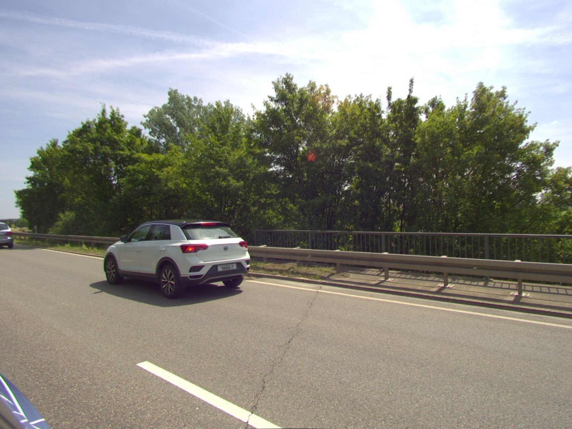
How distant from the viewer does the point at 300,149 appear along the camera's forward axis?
47.7 ft

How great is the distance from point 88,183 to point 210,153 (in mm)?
13155

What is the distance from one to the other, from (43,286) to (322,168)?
30.0 ft

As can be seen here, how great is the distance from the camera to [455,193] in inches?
413

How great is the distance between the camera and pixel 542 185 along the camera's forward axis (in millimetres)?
10194

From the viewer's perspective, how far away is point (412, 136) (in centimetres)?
1198

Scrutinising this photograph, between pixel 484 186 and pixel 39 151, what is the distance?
40.3 metres

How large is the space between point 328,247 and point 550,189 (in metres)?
6.85

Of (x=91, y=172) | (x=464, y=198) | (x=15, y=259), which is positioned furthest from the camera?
(x=91, y=172)

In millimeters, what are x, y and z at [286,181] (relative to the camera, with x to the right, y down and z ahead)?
(25, -1346, 14939)

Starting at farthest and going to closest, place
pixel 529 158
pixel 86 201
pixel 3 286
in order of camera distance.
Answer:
pixel 86 201
pixel 529 158
pixel 3 286

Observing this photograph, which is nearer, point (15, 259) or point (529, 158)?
point (529, 158)

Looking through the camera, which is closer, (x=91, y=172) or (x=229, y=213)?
(x=229, y=213)

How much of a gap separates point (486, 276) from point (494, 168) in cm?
554

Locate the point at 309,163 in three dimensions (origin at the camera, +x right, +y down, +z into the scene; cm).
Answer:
(91, -196, 1401)

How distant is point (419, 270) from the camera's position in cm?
736

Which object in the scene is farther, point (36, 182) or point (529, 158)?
point (36, 182)

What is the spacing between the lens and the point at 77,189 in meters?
29.2

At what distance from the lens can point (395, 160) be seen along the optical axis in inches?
455

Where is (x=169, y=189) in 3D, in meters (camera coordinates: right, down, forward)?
(-6.13, -1.29, 18.89)

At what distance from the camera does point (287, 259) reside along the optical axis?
20.9ft

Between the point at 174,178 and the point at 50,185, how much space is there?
22.0 m

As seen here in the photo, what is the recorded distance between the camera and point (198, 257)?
6307mm
